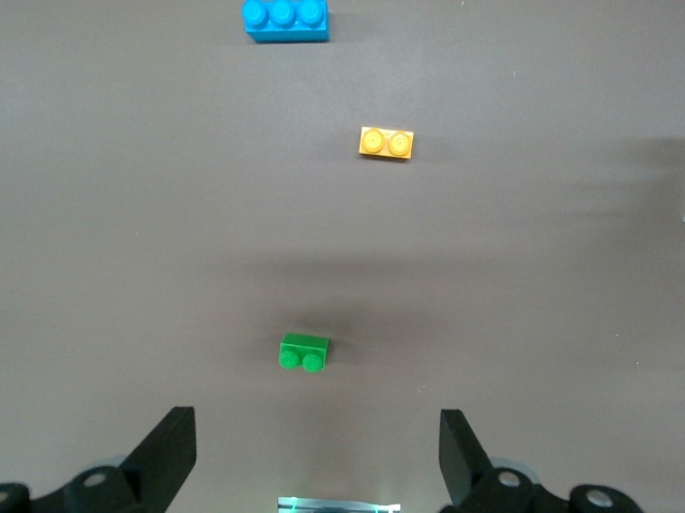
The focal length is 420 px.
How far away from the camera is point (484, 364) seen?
0.596 m

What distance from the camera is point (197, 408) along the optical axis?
638mm

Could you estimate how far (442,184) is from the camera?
0.540 meters

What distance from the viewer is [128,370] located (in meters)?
0.629

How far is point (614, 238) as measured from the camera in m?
0.543

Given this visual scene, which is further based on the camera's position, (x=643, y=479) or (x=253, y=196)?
(x=643, y=479)

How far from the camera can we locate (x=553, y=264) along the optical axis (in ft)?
1.823

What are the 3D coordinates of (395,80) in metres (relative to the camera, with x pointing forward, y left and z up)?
(0.513, -0.062, 0.224)

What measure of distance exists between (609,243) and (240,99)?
1.698 feet

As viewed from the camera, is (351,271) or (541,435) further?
(541,435)

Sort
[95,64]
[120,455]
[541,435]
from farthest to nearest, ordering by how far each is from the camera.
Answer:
[120,455] > [541,435] > [95,64]

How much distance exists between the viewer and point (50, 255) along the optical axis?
23.25 inches

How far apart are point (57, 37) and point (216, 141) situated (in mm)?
234

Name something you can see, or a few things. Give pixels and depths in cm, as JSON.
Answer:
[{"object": "green brick", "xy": [305, 353], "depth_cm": 55.9}]

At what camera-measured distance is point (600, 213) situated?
536mm

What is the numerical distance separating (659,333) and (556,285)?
0.164 metres

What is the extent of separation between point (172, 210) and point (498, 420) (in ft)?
1.836

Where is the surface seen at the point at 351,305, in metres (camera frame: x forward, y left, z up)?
(0.585, -0.008, -0.062)
